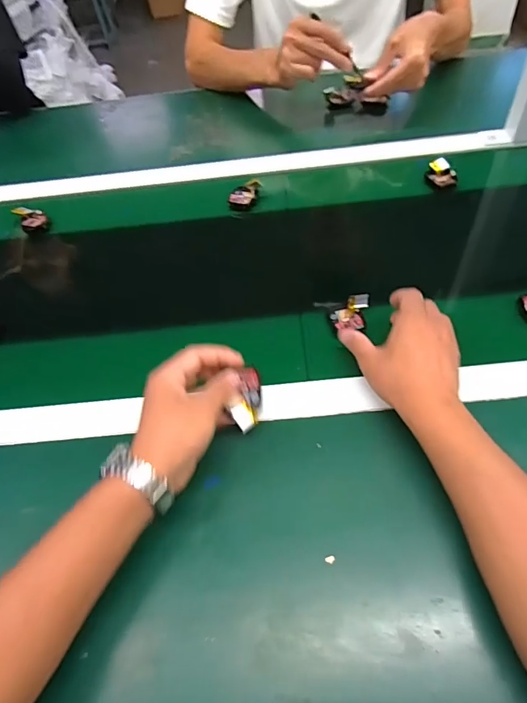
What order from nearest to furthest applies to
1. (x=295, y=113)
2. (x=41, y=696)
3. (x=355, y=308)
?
1. (x=41, y=696)
2. (x=355, y=308)
3. (x=295, y=113)

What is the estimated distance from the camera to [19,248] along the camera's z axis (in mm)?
1009

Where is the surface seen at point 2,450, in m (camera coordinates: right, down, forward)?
(-0.242, 0.095, 0.405)

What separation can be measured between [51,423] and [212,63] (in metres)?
0.71

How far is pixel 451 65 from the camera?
87.6 centimetres

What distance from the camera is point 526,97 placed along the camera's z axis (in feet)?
2.01

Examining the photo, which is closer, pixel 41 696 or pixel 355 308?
pixel 41 696

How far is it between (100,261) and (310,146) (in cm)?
47.7

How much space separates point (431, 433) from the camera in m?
0.34

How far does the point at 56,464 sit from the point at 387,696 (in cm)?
34.1

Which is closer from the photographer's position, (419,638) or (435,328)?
(419,638)

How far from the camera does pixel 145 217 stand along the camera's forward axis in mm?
737

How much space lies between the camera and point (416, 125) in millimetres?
936

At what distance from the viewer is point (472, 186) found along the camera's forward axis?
2.546 ft

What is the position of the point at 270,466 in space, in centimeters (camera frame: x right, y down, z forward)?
(0.7, 10.7, 38.3)

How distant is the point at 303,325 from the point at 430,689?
34.5 cm

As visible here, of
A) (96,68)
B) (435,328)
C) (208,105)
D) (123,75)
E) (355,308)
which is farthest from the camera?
(123,75)

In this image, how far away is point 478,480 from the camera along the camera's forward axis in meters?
0.30

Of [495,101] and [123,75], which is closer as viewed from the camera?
[495,101]

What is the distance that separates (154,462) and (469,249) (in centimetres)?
75.8

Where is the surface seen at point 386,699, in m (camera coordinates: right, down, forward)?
(0.084, 0.239, 0.269)

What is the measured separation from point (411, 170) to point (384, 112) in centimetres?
10.9

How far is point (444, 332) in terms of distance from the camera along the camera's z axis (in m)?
0.38
